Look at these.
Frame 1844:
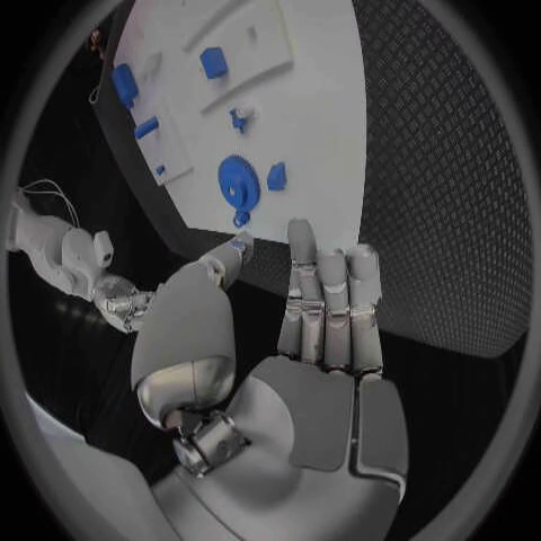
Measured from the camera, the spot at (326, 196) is 14 cm away.
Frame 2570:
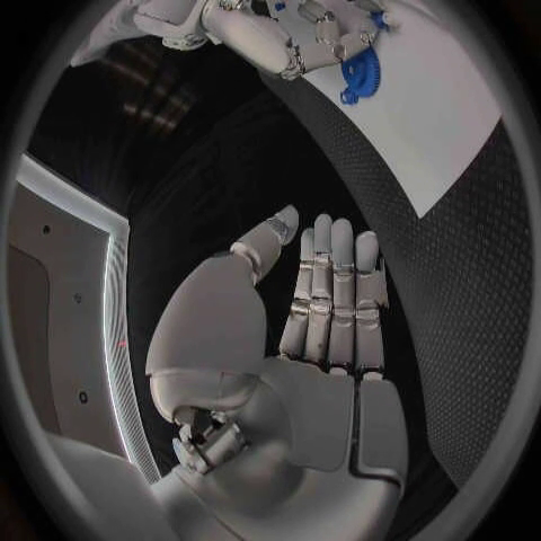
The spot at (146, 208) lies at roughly 130 cm from the camera.
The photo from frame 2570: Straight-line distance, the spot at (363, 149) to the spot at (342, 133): 6 cm.
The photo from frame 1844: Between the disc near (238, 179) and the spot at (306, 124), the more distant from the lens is the disc near (238, 179).
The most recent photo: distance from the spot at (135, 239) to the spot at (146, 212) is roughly 30 cm
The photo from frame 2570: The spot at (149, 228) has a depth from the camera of 126 cm.
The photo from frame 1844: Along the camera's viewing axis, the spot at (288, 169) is 15 cm out.
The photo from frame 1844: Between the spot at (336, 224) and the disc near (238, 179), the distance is 12 cm.
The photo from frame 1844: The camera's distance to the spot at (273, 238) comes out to 23 cm.
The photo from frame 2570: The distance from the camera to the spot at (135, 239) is 135 cm.
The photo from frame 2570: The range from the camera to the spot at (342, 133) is 23 cm.
